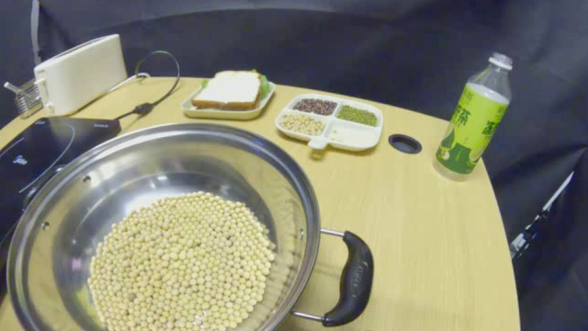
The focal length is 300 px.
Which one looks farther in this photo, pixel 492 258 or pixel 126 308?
pixel 492 258

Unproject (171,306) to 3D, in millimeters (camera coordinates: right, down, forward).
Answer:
(-106, 126, 204)

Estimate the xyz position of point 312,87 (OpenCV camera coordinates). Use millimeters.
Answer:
(44, -225, 725)

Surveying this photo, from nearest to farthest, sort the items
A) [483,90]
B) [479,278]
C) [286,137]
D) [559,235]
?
[479,278]
[483,90]
[286,137]
[559,235]

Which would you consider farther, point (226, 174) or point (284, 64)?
point (284, 64)

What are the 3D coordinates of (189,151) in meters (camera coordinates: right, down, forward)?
(-0.111, -0.021, 0.304)

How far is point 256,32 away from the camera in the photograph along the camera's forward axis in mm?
669

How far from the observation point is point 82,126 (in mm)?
380

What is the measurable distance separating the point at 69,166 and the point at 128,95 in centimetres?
42.6

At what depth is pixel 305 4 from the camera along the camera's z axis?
60.0cm

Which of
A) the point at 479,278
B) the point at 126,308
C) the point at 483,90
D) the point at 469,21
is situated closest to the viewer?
the point at 126,308

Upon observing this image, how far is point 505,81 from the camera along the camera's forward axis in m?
0.297

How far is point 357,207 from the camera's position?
13.16 inches

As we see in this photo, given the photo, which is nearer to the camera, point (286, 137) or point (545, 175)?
point (286, 137)

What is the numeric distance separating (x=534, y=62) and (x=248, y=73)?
0.660 metres

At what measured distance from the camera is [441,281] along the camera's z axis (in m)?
0.247

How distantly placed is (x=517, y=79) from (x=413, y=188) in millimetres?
503

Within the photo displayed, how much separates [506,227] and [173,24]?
3.992 feet

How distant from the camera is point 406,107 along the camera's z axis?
0.687 meters

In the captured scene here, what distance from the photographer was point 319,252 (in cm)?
27.8

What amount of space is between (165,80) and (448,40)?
66.7cm

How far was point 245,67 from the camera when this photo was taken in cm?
73.3

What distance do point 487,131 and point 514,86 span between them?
0.394 m
